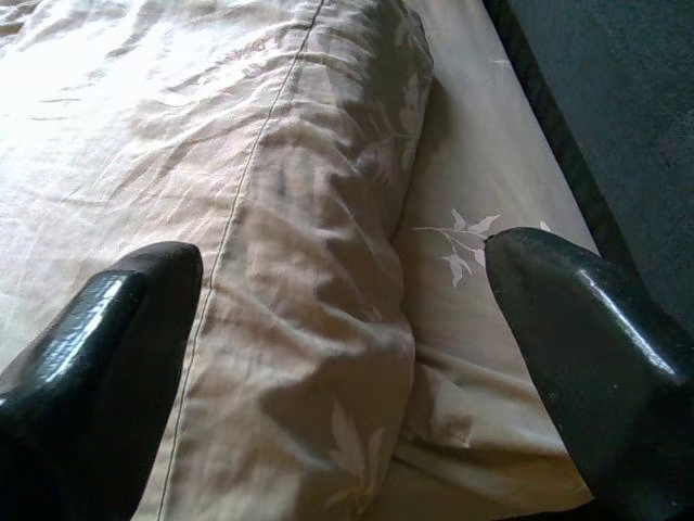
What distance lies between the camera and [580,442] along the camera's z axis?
0.073 m

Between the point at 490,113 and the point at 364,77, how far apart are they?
0.612ft

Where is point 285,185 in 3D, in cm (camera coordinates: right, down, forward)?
(-3.3, -3.9, 24.0)

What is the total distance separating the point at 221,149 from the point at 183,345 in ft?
0.626

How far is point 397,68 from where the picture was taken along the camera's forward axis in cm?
36.4

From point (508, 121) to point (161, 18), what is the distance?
333mm

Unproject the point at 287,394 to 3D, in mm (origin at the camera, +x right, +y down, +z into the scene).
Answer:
(-25, 60, 187)

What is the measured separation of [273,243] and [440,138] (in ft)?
0.863

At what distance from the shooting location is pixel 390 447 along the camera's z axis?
25.0 cm

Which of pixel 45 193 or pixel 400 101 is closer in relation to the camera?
pixel 45 193

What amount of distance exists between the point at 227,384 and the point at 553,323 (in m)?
0.142

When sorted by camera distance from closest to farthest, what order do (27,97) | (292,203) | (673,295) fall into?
(292,203) → (673,295) → (27,97)

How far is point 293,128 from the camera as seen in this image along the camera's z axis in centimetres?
26.1

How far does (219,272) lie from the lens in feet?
0.683

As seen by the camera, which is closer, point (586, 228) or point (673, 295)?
point (673, 295)

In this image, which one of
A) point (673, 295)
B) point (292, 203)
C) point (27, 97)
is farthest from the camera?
point (27, 97)

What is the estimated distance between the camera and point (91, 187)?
0.864 feet

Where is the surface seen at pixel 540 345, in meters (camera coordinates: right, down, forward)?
(0.038, 0.017, 0.083)

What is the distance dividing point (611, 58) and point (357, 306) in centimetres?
26.7

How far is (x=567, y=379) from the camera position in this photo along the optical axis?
75 millimetres

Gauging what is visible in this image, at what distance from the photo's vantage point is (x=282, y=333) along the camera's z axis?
20.0 centimetres

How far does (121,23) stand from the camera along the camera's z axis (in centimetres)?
37.4

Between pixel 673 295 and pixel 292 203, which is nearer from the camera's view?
pixel 292 203
